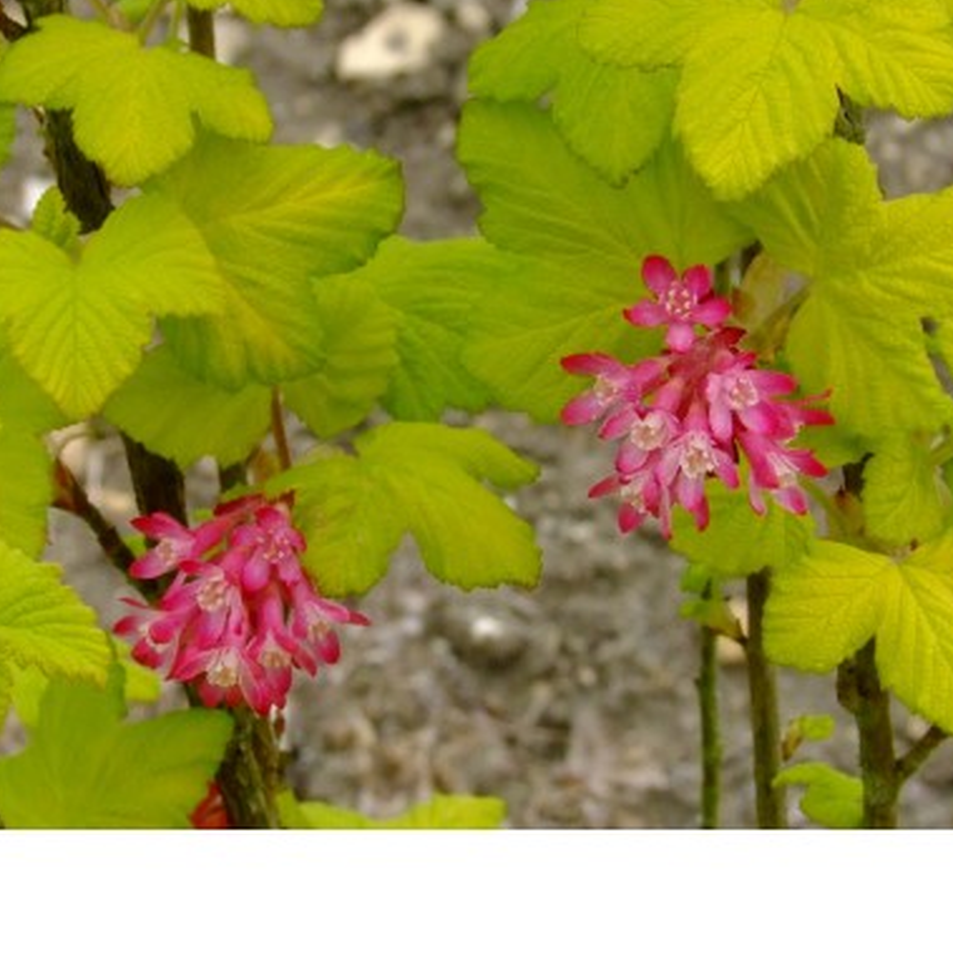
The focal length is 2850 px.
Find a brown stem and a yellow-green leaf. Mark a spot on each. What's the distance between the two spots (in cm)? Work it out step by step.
Brown stem: at (91, 217), depth: about 69.3 cm
Yellow-green leaf: at (129, 94), depth: about 63.3 cm
Difference in the image plane: about 2.8 cm
Depth difference = 69.3 - 63.3 = 6.0 cm
Distance = sqrt(difference in the image plane^2 + depth difference^2) = sqrt(2.8^2 + 6.0^2) = 6.6 cm
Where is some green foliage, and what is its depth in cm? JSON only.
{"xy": [778, 59], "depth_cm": 59.3}
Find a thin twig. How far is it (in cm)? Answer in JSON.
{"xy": [763, 710], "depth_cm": 78.1}
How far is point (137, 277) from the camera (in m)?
0.624
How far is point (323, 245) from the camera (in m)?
0.649
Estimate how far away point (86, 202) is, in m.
0.691
